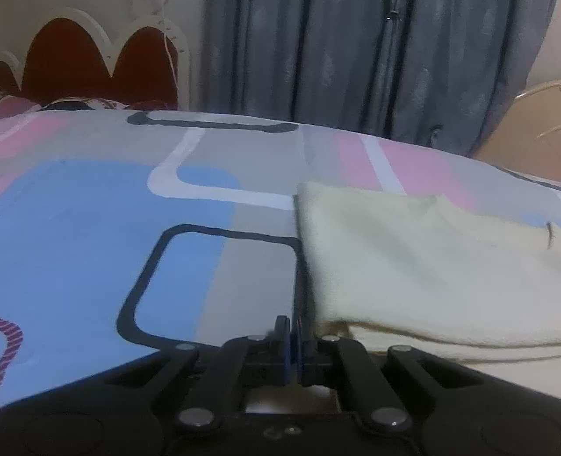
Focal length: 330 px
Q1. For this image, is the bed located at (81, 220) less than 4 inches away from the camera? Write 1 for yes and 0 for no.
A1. 0

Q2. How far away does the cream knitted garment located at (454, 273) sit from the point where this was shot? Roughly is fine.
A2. approx. 8 inches

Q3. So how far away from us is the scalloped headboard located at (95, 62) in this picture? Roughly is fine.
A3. approx. 45 inches

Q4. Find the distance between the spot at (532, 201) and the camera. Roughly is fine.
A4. approx. 14 inches

